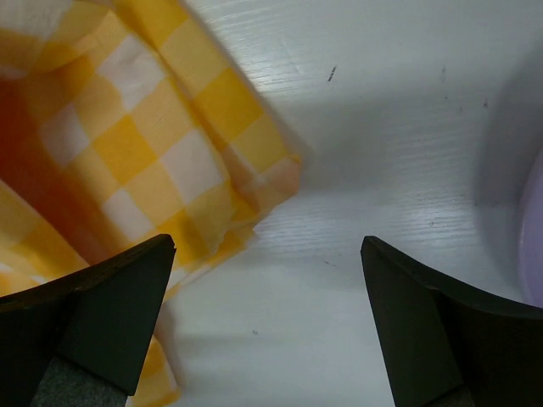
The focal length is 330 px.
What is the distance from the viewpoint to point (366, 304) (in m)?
0.186

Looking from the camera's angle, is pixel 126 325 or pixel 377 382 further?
pixel 377 382

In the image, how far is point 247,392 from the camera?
0.228 m

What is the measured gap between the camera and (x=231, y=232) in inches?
6.62

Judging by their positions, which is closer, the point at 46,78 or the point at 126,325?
the point at 126,325

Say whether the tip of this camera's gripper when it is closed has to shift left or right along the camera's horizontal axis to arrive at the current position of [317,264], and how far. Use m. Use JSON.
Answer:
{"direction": "right", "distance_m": 0.027}

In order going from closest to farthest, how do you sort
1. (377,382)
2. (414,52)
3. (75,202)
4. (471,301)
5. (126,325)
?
1. (471,301)
2. (126,325)
3. (414,52)
4. (75,202)
5. (377,382)

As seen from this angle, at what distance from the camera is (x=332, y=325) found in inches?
7.59

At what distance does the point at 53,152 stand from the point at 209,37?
100 millimetres

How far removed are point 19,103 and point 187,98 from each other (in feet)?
0.289

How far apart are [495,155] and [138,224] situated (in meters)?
0.175

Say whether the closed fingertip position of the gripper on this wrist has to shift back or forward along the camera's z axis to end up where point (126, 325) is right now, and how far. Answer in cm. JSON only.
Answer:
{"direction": "back", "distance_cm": 4.3}

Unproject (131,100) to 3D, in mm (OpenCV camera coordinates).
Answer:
(-70, -47, 155)

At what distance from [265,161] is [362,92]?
0.053 metres

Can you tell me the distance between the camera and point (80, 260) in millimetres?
171

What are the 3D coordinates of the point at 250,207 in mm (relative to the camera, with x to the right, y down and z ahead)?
(-14, 3, 164)

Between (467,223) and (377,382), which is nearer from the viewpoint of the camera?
(467,223)

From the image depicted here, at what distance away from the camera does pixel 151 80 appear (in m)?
0.152

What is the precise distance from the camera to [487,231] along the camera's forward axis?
16.0 centimetres

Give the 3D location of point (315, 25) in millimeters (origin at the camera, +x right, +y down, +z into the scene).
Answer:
(15, -74, 140)

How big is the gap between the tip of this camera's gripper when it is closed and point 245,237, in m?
0.028

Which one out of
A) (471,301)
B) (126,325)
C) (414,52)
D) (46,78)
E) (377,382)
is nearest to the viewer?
(471,301)

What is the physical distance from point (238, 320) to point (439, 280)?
0.143 m

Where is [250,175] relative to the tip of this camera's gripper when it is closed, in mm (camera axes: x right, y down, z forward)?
(-8, -32, 11)

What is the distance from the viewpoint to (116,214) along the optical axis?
17.5cm

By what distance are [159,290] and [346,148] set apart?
0.103 m

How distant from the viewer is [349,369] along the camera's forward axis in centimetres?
20.4
